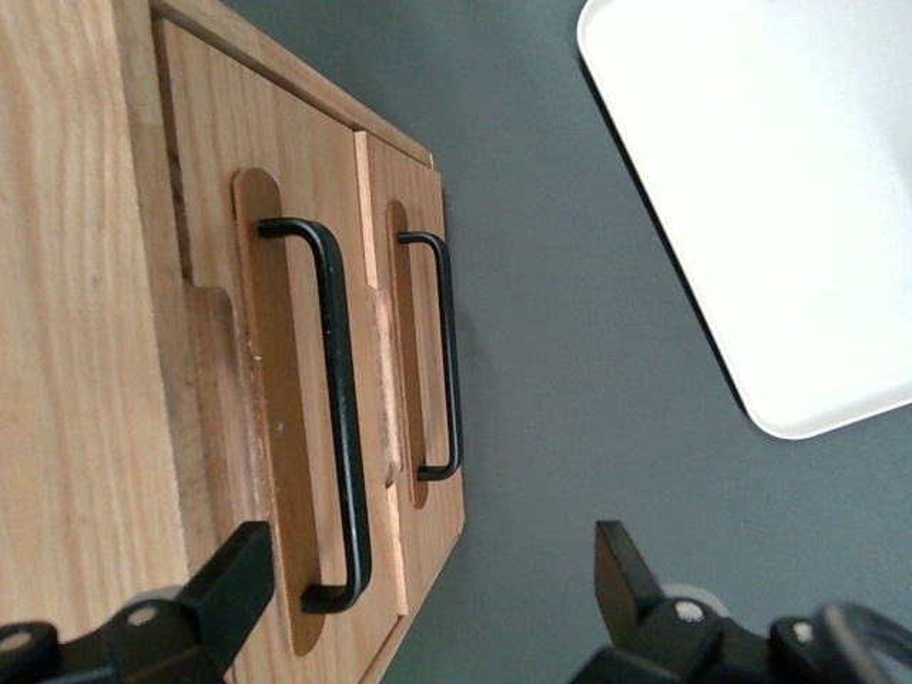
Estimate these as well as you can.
The gap from the gripper tips to the black handle seen at (321, 599) is around 0.109 meters.
